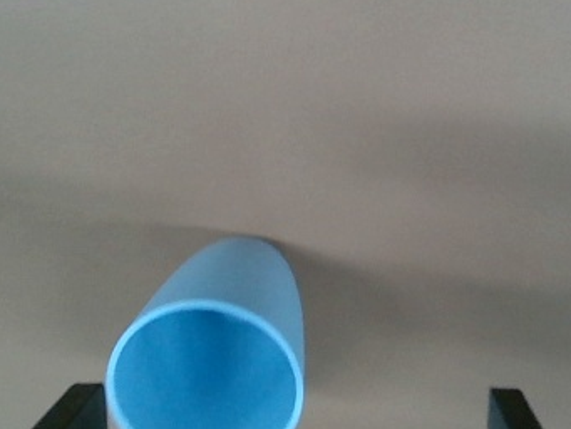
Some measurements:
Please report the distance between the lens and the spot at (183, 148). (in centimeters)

approx. 34.0 cm

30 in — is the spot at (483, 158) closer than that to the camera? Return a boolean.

true

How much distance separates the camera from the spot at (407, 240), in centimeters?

approx. 34.8 cm

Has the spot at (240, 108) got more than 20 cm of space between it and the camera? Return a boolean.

true

